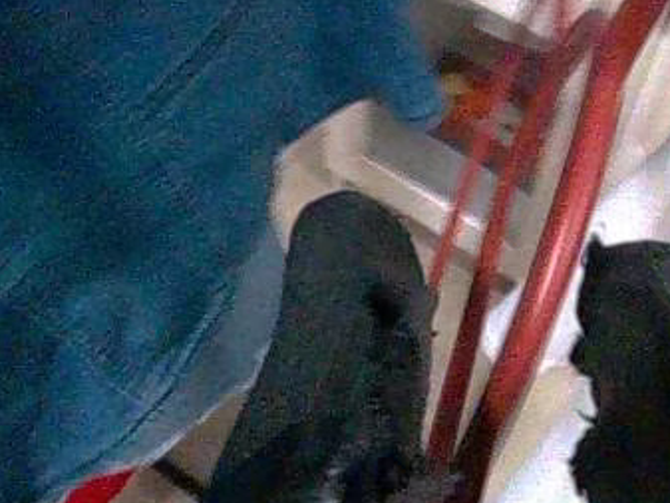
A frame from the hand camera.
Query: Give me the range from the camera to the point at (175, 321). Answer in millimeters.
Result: 376 mm.
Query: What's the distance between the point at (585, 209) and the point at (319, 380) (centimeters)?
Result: 4.2 cm.
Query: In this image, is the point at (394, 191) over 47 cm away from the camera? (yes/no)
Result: Yes.
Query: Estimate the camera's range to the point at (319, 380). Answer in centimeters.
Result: 7.0 cm.
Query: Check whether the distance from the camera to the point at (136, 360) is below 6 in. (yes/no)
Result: No.
